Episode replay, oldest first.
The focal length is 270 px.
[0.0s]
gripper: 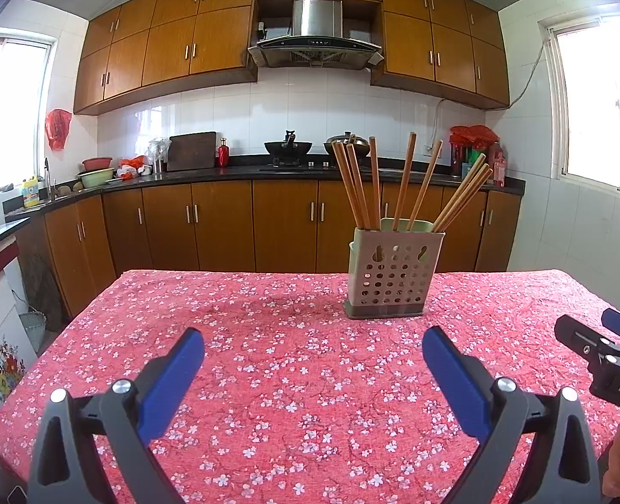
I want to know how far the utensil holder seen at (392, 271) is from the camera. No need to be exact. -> The camera is 0.37 meters from the utensil holder seen at (392, 271).
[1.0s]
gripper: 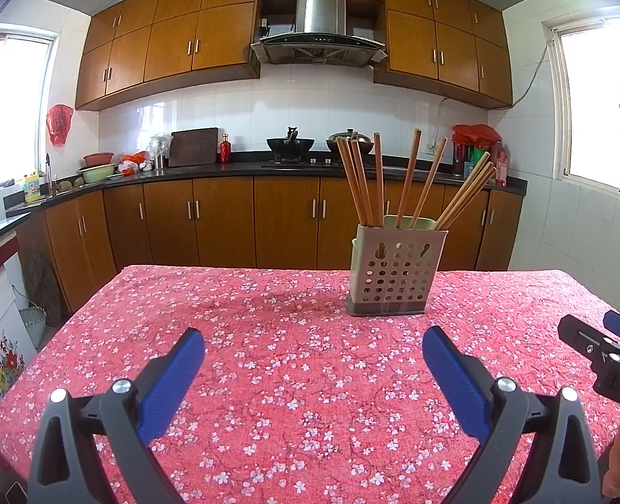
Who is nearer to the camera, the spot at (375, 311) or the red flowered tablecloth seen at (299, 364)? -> I'd say the red flowered tablecloth seen at (299, 364).
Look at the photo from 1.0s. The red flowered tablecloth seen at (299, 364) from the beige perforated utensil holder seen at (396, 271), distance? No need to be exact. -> Around 0.19 meters.
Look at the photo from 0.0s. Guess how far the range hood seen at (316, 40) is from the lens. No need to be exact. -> That's 1.27 meters.
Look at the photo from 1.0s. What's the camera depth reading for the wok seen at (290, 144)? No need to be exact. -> 1.54 meters.
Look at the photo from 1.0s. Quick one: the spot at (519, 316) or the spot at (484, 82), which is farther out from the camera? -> I'd go with the spot at (484, 82).
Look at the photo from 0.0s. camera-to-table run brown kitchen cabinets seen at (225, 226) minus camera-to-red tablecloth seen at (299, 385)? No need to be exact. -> That's about 1.28 meters.
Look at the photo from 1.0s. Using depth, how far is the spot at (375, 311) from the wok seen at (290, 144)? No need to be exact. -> Close to 1.39 meters.
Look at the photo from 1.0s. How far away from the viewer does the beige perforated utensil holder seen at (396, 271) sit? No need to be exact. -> Approximately 0.37 meters.
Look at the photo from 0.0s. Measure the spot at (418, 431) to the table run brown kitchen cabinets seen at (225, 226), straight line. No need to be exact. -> Close to 1.51 meters.
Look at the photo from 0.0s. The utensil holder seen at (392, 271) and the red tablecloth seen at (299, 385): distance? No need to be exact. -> Around 0.20 meters, point to point.
